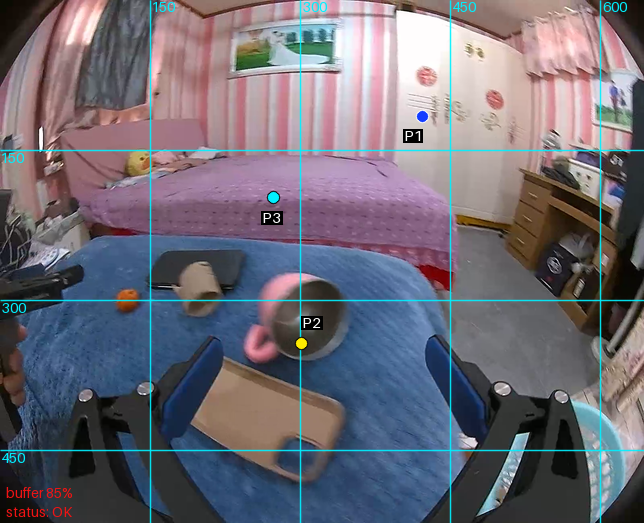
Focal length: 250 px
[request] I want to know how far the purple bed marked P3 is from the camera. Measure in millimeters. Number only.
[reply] 925
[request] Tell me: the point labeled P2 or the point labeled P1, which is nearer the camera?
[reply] point labeled P2
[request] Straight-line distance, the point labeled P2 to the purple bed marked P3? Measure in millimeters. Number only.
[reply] 783
